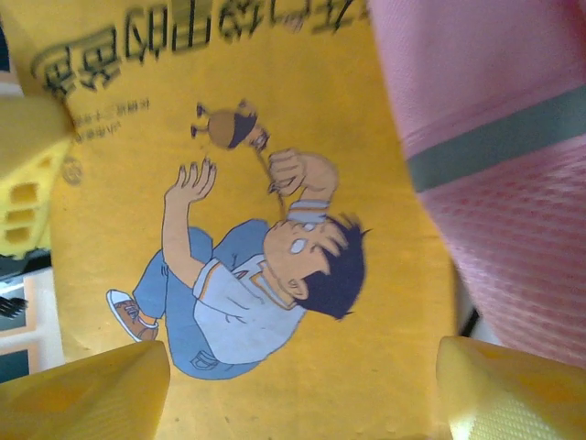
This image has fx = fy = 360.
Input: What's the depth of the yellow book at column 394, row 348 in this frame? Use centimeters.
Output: 12.3cm
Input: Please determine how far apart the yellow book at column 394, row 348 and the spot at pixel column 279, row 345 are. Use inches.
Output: 1.5in
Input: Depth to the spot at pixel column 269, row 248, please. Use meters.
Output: 0.122m
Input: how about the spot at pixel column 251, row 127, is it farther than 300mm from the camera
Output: No
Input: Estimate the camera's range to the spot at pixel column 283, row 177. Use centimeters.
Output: 12.0cm
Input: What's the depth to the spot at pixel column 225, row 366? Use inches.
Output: 5.0in
